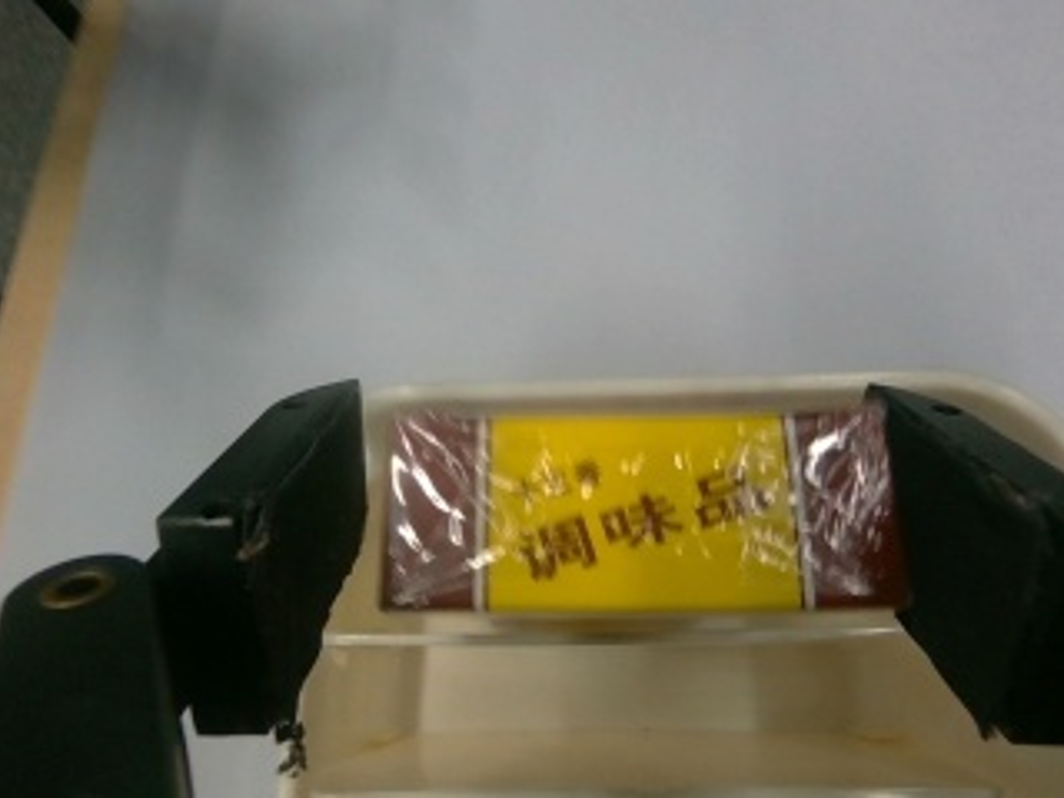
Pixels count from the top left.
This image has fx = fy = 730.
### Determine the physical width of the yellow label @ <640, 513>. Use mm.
Maybe 21 mm.

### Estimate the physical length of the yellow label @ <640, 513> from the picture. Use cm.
Around 3.5 cm, longest side.

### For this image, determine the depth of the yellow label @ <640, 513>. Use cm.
The yellow label @ <640, 513> sits about 8.2 cm away.

